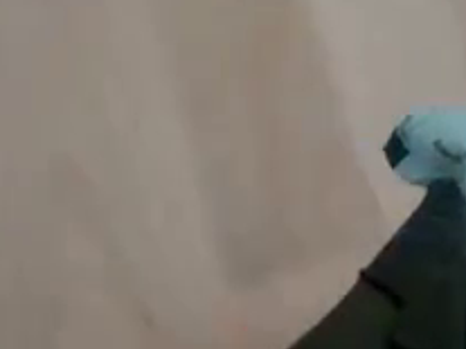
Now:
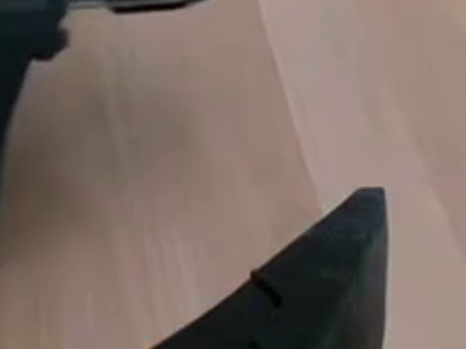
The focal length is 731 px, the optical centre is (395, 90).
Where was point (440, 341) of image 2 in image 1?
[405, 45]
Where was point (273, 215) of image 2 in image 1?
out of view
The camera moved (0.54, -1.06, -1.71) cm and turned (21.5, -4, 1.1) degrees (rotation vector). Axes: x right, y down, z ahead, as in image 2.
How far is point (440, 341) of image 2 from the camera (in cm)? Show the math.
Match in image 1: (405, 45)
Lens distortion: small
Corrected for the turn = (405, 45) rotated by (-21.5, 4, -1.1) degrees = (460, 327)
Parallax in x = 460 - 440 = 20 px
Pixels from centre = 460 - 395 = 65 px
Depth = (focal length × move right - pixels from centre × move ahead) / parallax = (731 × 0.54 - 65 × (-1.71)) / 20 = (394.74 - (-111.15)) / 20 = 505.89 / 20 = 25.3 cm
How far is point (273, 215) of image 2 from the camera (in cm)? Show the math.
Match in image 1: out of view, so can't triangulate
Estimated depth ≈ 26.5 cm
